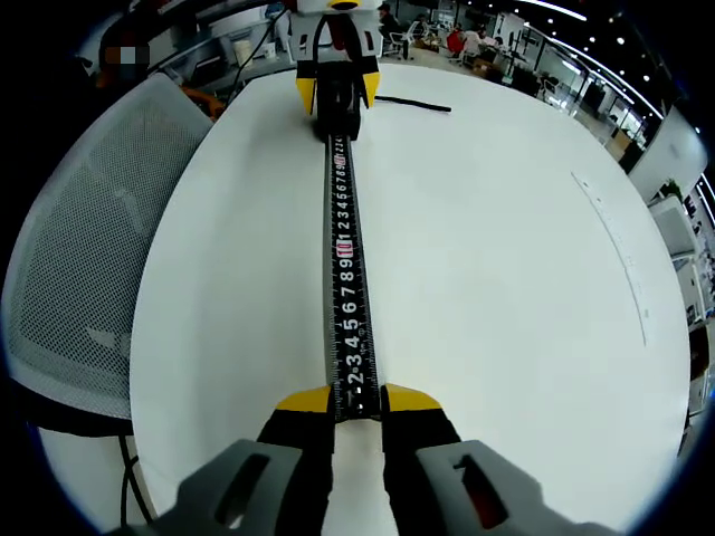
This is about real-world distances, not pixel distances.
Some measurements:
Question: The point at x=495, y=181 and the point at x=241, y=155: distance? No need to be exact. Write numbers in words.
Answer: eleven inches

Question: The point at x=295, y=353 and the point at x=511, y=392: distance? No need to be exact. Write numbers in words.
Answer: six inches

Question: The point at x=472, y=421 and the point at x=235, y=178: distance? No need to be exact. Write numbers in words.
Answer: twelve inches

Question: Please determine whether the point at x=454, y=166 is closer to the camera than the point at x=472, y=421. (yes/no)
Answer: no

